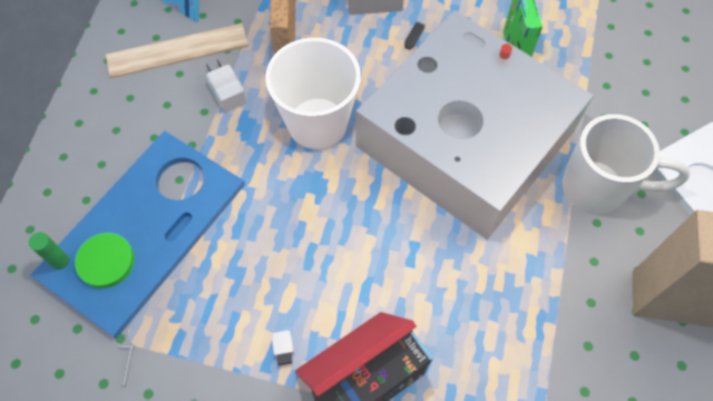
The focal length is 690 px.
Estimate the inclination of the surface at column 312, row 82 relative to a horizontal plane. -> 81 degrees
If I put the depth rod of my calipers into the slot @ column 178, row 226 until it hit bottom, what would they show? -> 1 centimetre
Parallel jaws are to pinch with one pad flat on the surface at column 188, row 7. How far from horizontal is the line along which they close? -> 16 degrees
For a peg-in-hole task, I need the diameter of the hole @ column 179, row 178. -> 5 centimetres
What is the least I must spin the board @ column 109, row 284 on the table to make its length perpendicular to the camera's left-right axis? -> 34 degrees
